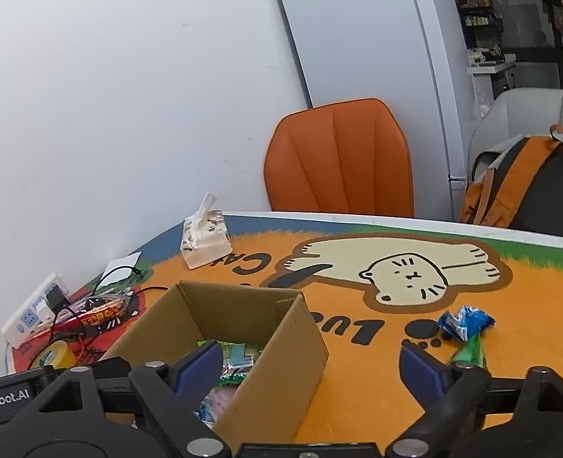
(1) Please report the distance between the lens and the spot at (532, 363). [cm]
Solution: 23.9 centimeters
(2) Need to know the nearer one: the spot at (456, 173) or the spot at (499, 195).
Solution: the spot at (499, 195)
(3) I'd like to know which is nearer the camera: the spot at (54, 94) or the spot at (160, 188).
Solution: the spot at (54, 94)
(4) what is distance of the spot at (491, 190) to the camera
[cm]
Solution: 67.6 centimeters
